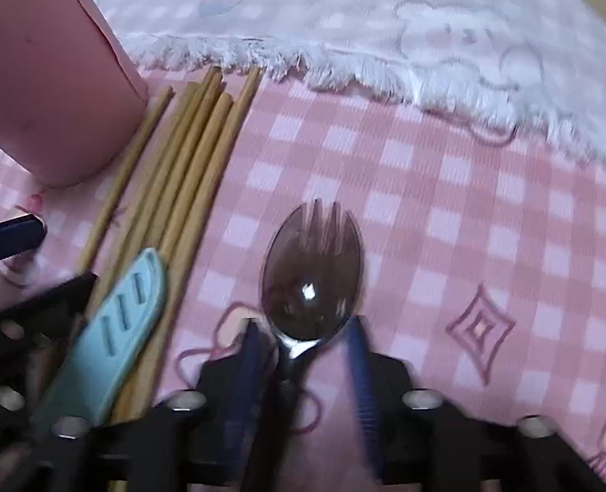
Guess how far point x=92, y=13 is from the lens.
About 124 millimetres
From the camera, how far is point x=342, y=473?
About 113 millimetres
Depth to point x=530, y=384, please.
About 112 millimetres
